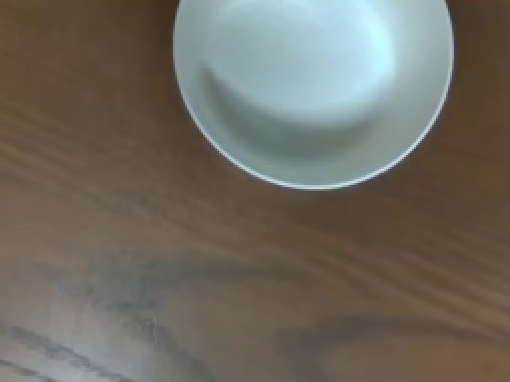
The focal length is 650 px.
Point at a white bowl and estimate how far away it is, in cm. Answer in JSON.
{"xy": [314, 55], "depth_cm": 31.9}
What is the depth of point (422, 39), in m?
0.290
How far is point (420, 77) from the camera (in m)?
0.292
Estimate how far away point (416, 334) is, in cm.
32.6
